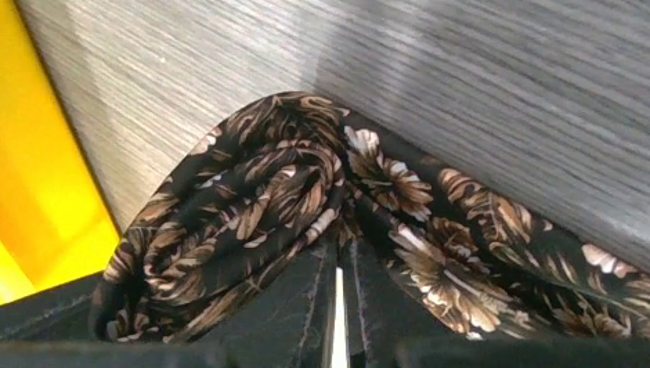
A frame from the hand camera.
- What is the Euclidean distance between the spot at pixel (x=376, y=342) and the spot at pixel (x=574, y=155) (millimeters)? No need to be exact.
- About 49 mm
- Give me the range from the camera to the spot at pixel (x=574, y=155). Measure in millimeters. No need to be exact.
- About 100 mm
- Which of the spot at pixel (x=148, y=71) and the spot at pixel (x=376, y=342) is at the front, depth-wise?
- The spot at pixel (x=376, y=342)
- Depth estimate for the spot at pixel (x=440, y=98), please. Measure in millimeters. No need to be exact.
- About 113 mm
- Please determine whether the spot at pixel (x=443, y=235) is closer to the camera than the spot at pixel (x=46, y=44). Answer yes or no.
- Yes
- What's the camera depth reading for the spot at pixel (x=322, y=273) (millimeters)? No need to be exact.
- About 115 mm
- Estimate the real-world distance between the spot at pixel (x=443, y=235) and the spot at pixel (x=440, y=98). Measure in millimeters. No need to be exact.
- About 33 mm
